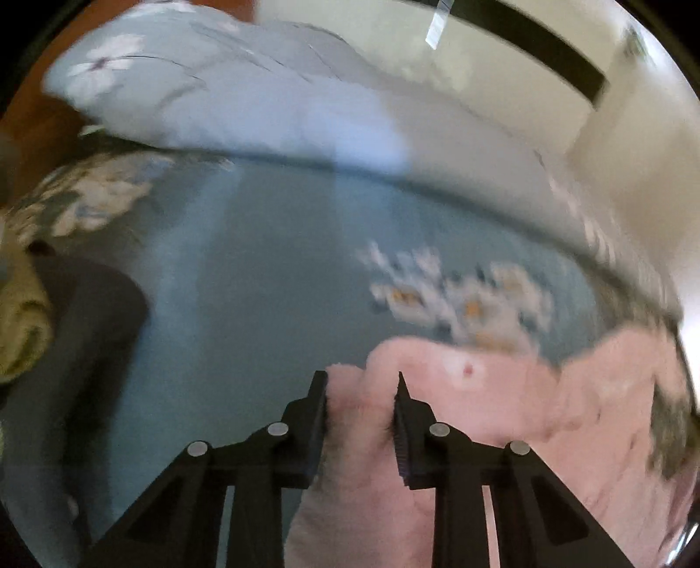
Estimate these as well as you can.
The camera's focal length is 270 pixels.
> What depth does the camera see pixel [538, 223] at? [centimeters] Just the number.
32.6
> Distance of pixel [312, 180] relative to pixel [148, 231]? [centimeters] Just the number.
18.6
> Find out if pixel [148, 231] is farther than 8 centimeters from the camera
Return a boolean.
true
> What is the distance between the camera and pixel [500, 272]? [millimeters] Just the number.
265
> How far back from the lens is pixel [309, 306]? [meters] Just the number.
0.190
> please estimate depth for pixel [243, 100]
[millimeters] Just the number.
277
